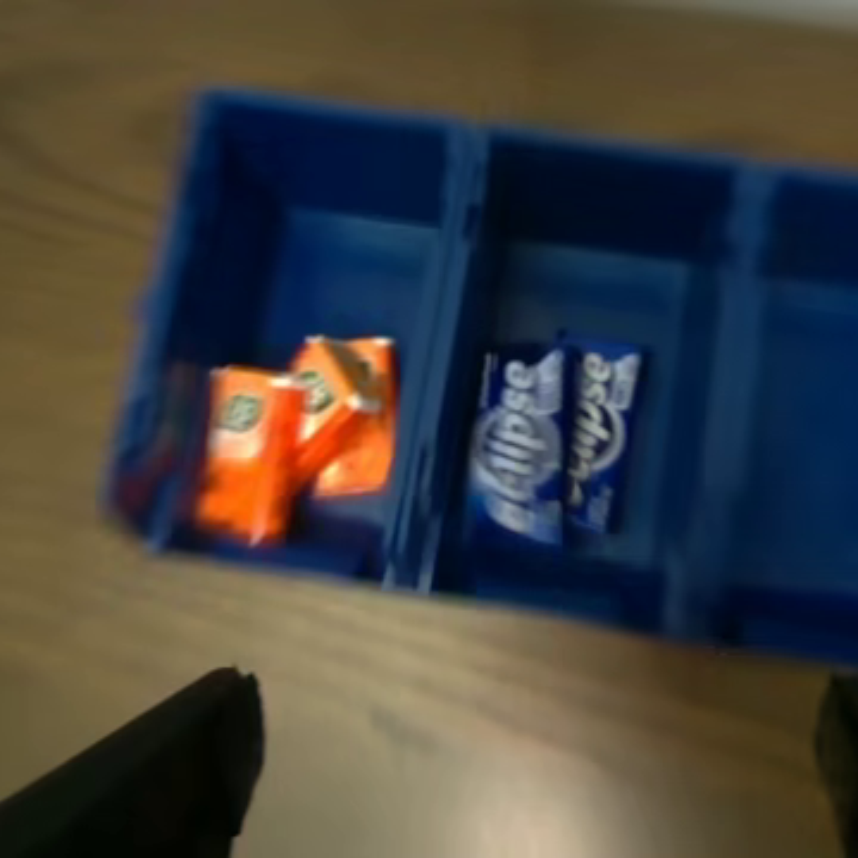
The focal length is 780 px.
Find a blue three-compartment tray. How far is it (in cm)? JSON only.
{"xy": [821, 294], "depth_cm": 33.7}
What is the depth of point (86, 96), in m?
0.356
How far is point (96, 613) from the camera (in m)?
0.319
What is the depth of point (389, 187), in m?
0.312
